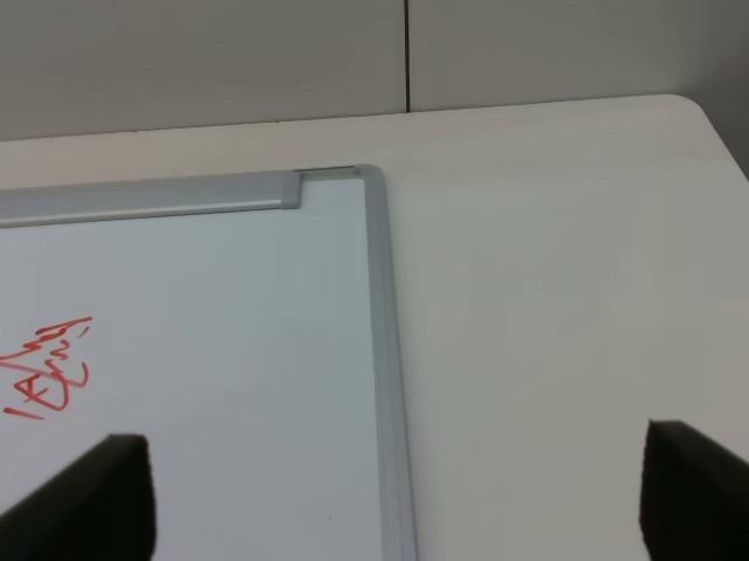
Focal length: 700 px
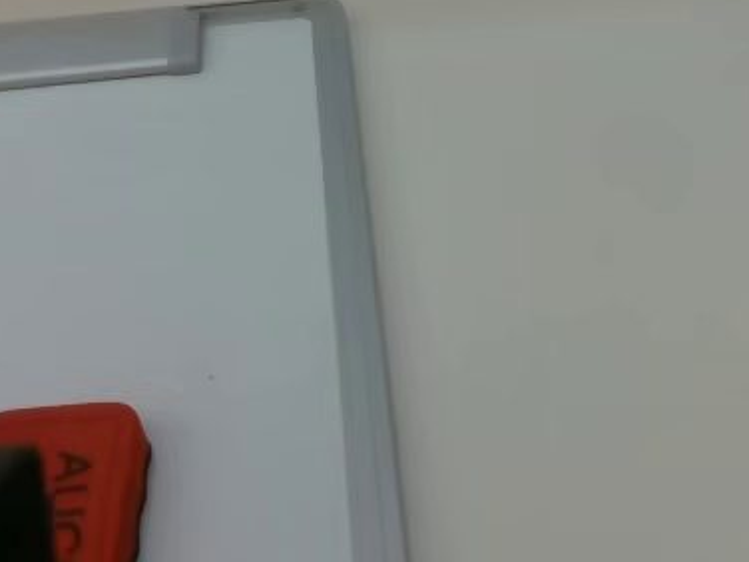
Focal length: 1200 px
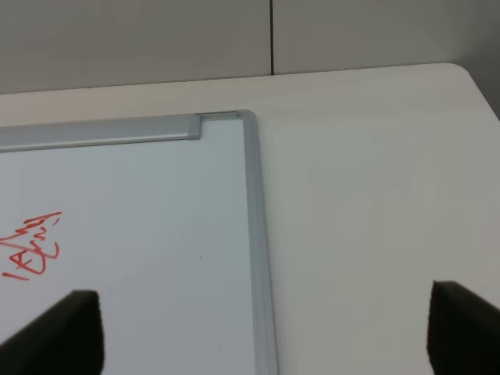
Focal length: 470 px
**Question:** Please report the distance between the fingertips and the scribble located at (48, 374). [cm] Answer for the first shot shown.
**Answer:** 43

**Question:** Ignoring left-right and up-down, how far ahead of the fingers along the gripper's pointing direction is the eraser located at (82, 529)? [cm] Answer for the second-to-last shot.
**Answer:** 22

